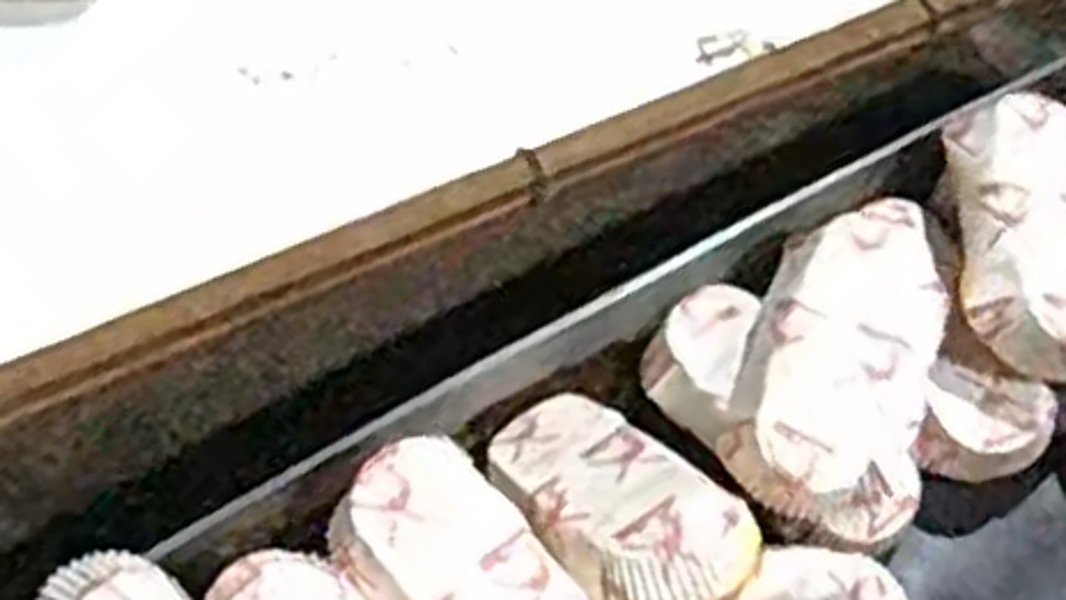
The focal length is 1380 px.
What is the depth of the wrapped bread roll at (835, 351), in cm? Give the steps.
Edge pixels: (882, 198), (824, 538)
Real span ≈ 15.5 cm
Span in the image = √((882 - 824)² + (538 - 198)²) = 345 px
Depth = focal length · real span / span in the image = 1380 · 15.5 / 345 = 62.0 cm
